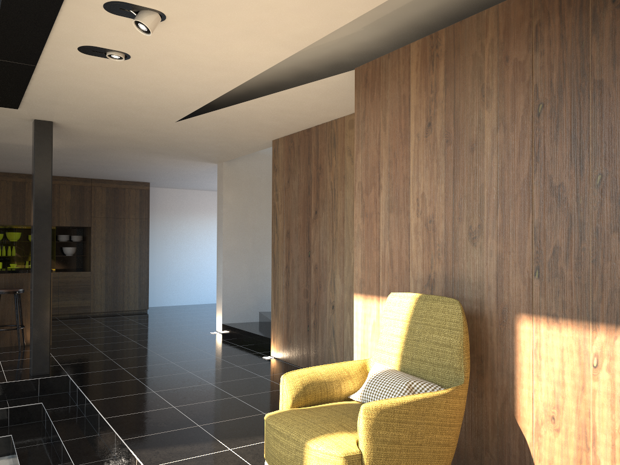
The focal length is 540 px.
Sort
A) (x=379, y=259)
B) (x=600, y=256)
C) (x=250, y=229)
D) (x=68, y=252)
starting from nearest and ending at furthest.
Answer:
1. (x=600, y=256)
2. (x=379, y=259)
3. (x=250, y=229)
4. (x=68, y=252)

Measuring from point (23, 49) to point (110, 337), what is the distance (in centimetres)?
530

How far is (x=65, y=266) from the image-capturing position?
1102cm

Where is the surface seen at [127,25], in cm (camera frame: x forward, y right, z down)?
(324, -110, -129)

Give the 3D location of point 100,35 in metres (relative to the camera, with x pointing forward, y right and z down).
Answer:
(3.39, -1.32, -1.29)

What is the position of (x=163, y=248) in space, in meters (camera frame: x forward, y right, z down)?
(12.22, -3.34, 0.20)

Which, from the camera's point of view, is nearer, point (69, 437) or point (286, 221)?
point (69, 437)

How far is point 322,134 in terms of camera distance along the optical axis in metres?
5.77

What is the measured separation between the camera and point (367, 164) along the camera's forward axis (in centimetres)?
384

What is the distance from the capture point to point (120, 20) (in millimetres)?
3162

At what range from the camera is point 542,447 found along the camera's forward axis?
267 centimetres

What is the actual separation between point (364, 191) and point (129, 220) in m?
8.17

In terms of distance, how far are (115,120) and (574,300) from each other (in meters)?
4.81

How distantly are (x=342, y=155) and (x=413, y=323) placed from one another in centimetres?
279

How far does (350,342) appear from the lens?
531cm

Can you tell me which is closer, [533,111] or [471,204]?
[533,111]

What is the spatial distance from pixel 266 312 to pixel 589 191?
6.61m

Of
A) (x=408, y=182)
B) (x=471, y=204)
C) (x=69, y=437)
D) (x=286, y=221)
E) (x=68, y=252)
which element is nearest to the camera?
(x=471, y=204)

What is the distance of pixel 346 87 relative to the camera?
4466 millimetres

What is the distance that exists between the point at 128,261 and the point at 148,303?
3.17ft

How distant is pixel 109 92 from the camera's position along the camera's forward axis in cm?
464

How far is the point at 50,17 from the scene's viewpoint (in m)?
3.09

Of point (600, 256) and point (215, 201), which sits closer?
point (600, 256)
